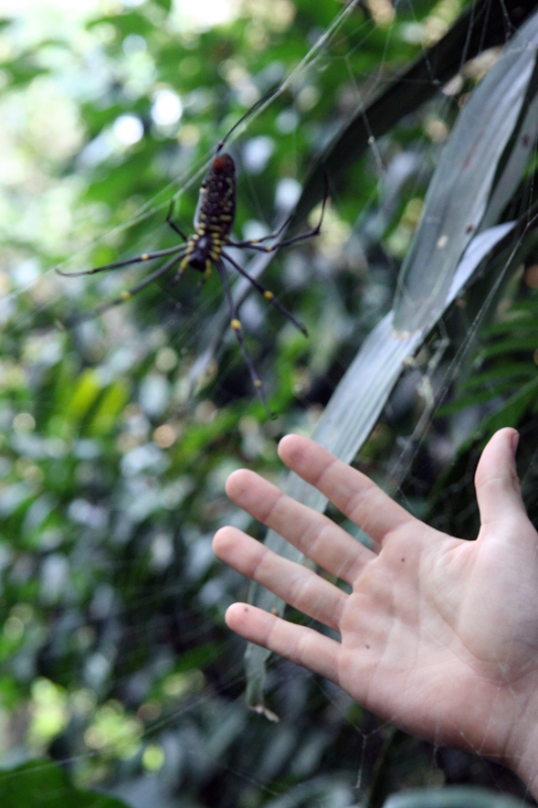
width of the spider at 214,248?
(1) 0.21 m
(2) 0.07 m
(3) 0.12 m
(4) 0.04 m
3
